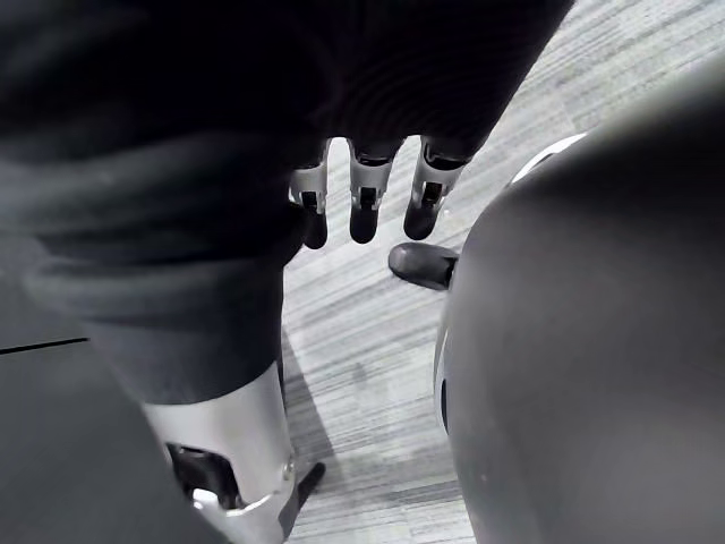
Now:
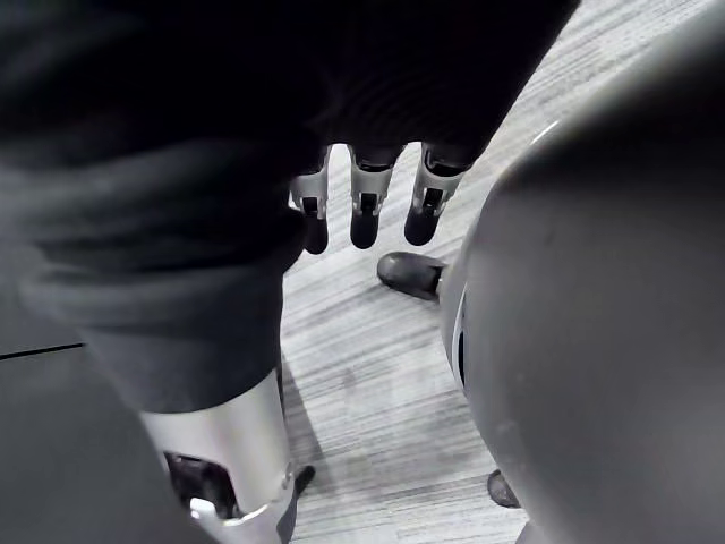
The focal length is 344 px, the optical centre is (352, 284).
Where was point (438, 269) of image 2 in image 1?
[452, 260]
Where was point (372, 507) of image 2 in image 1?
[384, 504]
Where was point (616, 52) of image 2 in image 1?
[637, 30]
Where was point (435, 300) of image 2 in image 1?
[448, 293]
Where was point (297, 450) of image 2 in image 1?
[308, 447]
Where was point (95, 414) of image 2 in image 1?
[101, 409]
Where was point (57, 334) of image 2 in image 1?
[61, 328]
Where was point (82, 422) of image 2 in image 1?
[87, 417]
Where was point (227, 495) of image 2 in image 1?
moved
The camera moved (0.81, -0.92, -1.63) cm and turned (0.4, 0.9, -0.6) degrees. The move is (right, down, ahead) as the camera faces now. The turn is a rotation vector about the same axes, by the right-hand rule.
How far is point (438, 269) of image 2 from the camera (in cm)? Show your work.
Same point in image 1: (452, 260)
Lens distortion: small
With the camera's turn undone = (452, 260) rotated by (-0.4, -0.9, 0.6) degrees = (446, 264)
Disparity in x = 446 − 438 = 8 px, too small to triangulate
Estimated depth ≈ 57.1 cm
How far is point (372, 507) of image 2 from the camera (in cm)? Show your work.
Same point in image 1: (384, 504)
Lens distortion: small
With the camera's turn undone = (384, 504) rotated by (-0.4, -0.9, 0.6) degrees = (376, 507)
Disparity in x = 376 − 372 = 4 px, too small to triangulate
Estimated depth ≈ 65.9 cm
